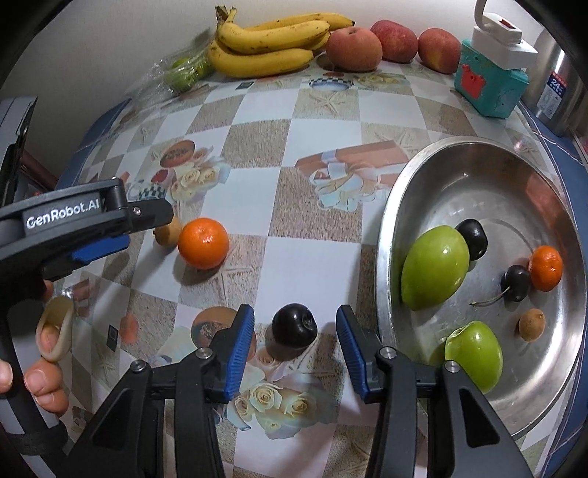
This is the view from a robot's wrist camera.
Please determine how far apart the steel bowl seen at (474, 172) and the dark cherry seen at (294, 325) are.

18.4 centimeters

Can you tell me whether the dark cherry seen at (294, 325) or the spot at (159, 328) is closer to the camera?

The dark cherry seen at (294, 325)

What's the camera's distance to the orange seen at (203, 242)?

13.9 centimeters

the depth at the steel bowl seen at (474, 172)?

13.3 centimeters

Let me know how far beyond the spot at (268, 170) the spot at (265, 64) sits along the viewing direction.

3.7 centimeters

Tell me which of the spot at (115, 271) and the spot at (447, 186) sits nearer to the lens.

The spot at (447, 186)

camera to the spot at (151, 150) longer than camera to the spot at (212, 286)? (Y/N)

Y

